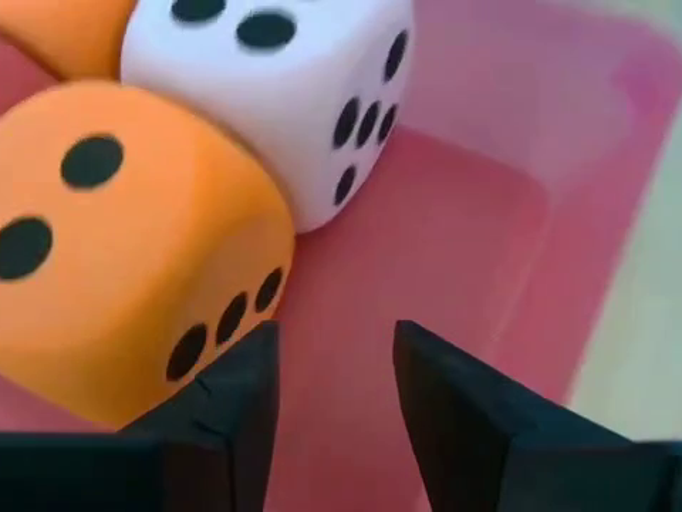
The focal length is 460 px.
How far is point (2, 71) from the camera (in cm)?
14.5
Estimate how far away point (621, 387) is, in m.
0.157
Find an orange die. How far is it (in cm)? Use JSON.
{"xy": [101, 249], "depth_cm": 10.5}
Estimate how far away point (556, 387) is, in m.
0.159
